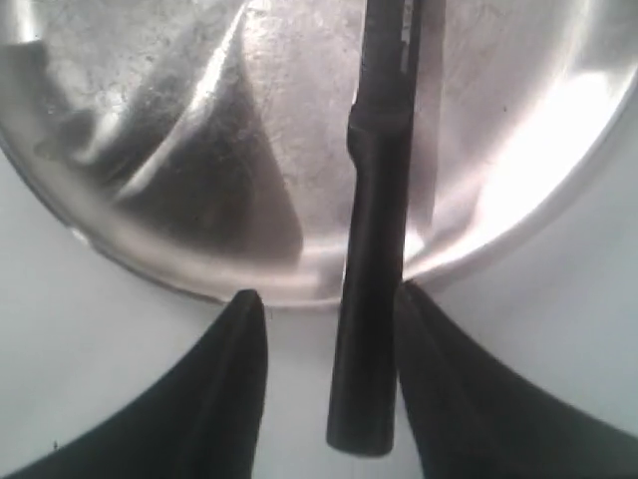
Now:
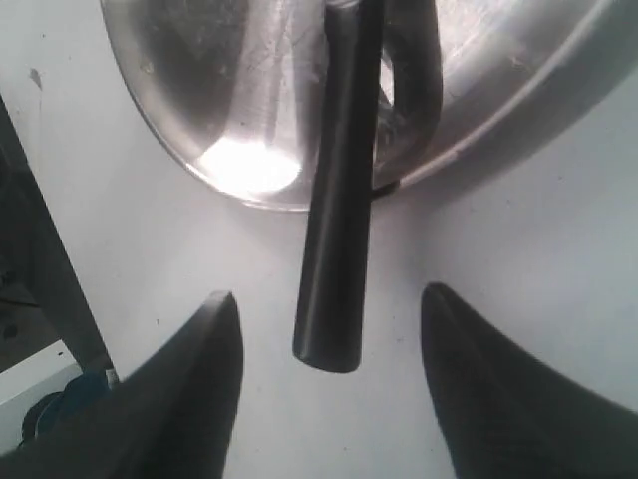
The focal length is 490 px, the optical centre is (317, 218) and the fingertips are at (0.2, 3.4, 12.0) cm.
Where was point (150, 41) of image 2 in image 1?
[47, 122]
